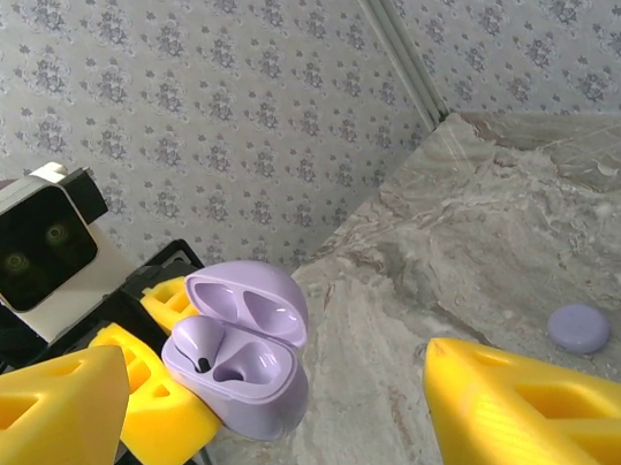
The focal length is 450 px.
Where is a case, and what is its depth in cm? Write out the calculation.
Position in the image: (254, 388)
Edges: (235, 261), (235, 432)
Size in the image = 432 - 261 = 171 px
Physical size: about 5.0 cm
Depth = focal length * physical size / size in the image = 450 * 5.0 / 171 = 13.2 cm
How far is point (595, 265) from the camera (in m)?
0.473
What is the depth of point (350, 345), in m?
0.590
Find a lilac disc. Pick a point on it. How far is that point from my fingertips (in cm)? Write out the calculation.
Where the fingertips would meet: at (275, 362), depth: about 9.3 cm
Lilac disc: at (576, 327), depth: about 41.8 cm
Ahead = object depth - fingertip depth = 41.8 - 9.3 = 32.5 cm
Right of the fingertips: about 28.7 cm
Down from the fingertips: about 9.1 cm
Total distance = sqrt(ahead^2 + right^2 + down^2) = sqrt(32.5^2 + 28.7^2 + 9.1^2) = 44.3 cm
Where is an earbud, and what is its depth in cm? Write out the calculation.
Position in the image: (197, 335)
Edges: (183, 319), (215, 355)
Size in the image = sqrt((215 - 183)^2 + (355 - 319)^2) = 48 px
Physical size: about 1.5 cm
Depth = focal length * physical size / size in the image = 450 * 1.5 / 48 = 14.1 cm
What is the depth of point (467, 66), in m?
0.796
